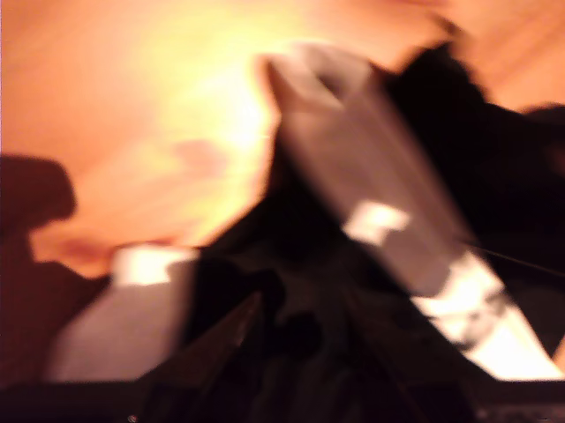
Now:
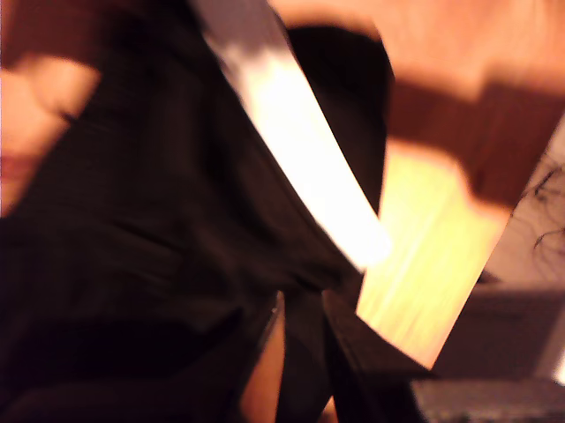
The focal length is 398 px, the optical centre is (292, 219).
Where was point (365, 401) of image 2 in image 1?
on the gripper
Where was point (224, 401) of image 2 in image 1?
on the gripper
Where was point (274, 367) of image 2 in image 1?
on the gripper
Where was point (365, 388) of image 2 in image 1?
on the gripper
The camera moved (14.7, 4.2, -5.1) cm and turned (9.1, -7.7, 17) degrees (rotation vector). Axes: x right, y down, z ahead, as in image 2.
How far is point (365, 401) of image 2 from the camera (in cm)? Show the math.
In image 1: it moves with the camera, so can't triangulate
Estimated depth ~ 8.0 cm
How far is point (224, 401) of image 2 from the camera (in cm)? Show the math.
In image 1: it moves with the camera, so can't triangulate
Estimated depth ~ 6.8 cm
